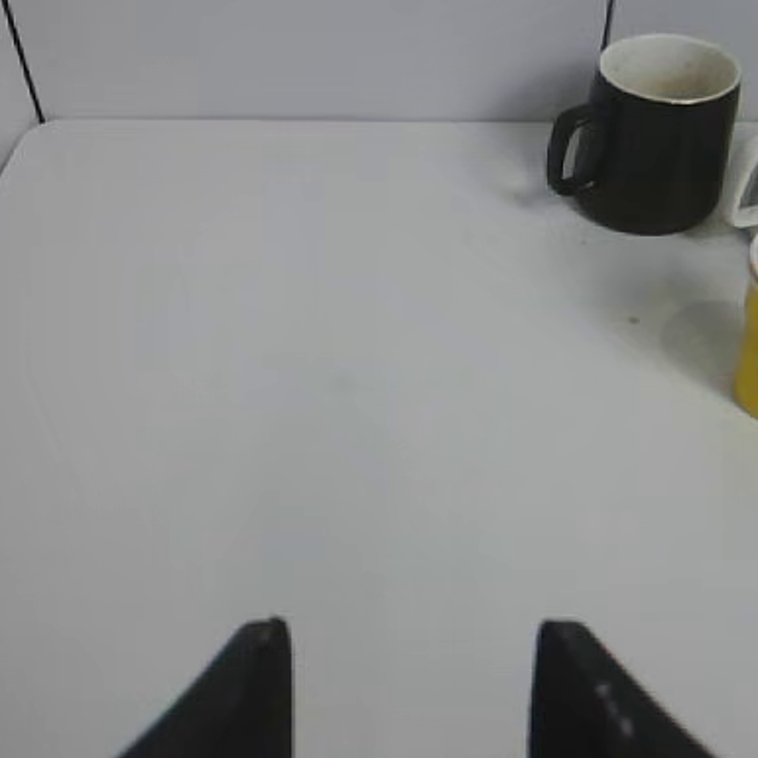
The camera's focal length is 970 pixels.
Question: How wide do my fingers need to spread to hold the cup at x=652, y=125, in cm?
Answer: 9.8

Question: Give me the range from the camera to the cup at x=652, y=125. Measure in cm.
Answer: 54.1

